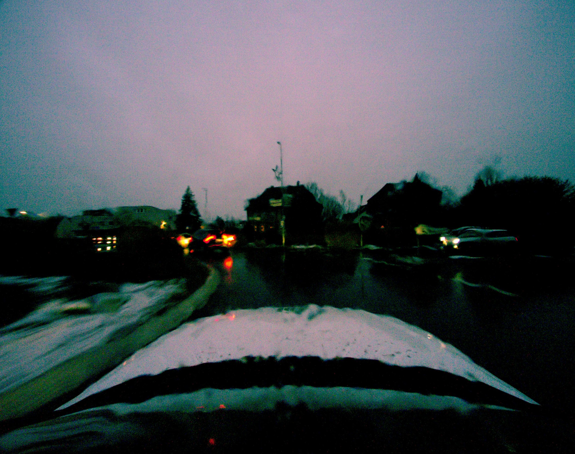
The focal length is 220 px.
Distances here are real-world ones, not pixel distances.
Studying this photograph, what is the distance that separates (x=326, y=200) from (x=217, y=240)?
13852mm

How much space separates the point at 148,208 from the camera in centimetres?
7127

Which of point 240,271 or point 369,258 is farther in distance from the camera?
point 369,258

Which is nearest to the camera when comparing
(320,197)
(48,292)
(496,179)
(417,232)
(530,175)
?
(48,292)

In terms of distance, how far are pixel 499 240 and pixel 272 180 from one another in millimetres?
15249

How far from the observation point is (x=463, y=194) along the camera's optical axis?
61.0 ft

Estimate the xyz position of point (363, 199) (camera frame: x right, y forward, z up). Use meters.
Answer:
(5.29, 15.84, 1.88)

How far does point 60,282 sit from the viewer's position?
3.95 meters

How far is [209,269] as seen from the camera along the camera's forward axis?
23.4 ft

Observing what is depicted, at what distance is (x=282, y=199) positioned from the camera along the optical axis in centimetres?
1782

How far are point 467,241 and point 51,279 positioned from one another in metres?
17.1

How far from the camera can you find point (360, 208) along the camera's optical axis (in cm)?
1591

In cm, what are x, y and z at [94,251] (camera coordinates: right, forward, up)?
(-815, 890, -105)

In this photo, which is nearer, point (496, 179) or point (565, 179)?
point (496, 179)

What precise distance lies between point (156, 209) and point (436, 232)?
85.1 meters

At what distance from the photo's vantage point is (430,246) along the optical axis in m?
15.4

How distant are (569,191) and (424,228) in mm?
29212

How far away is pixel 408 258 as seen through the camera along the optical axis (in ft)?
32.3

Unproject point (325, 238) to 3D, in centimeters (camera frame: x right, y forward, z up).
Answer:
(262, 1658, -95)

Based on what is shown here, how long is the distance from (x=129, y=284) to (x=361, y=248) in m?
13.4

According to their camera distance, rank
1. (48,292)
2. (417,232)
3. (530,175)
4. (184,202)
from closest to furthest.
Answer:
(48,292) → (417,232) → (530,175) → (184,202)

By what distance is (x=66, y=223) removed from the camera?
79.4 m
